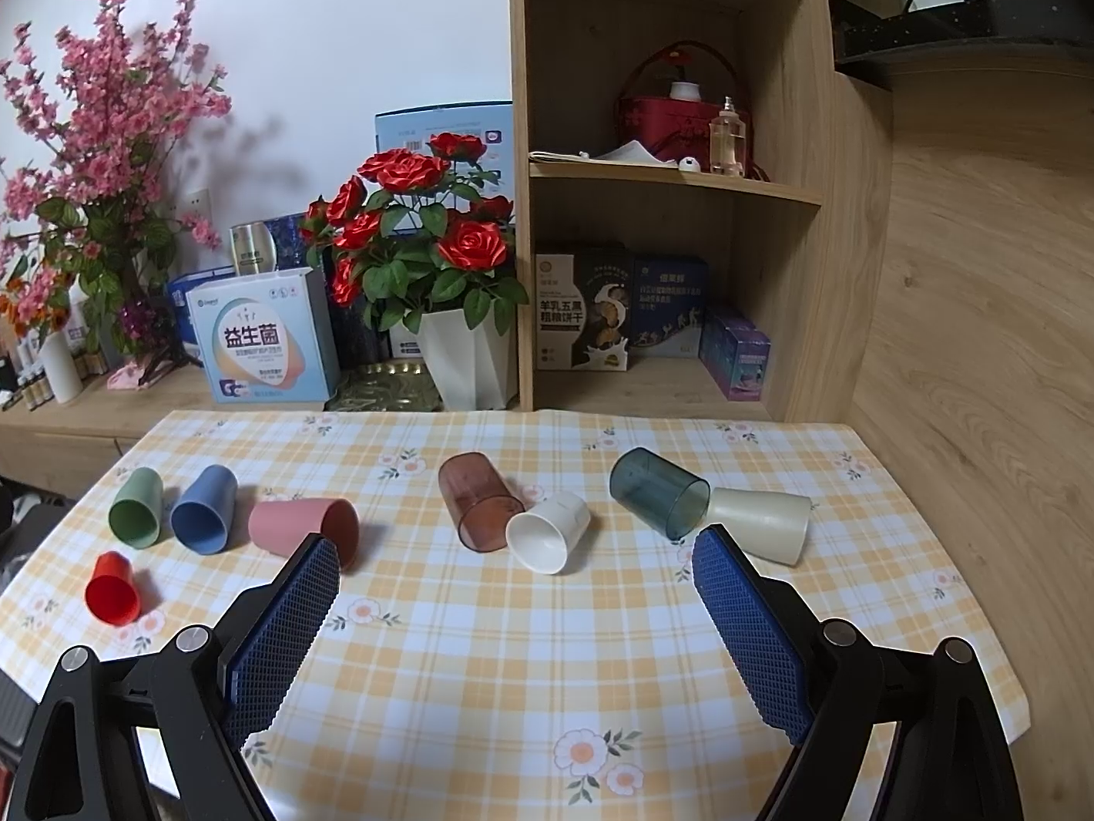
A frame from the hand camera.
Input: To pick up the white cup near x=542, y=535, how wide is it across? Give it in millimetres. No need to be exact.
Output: 57
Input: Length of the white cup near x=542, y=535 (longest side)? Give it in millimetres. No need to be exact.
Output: 81
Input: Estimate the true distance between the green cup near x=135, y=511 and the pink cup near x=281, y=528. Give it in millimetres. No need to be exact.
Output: 252
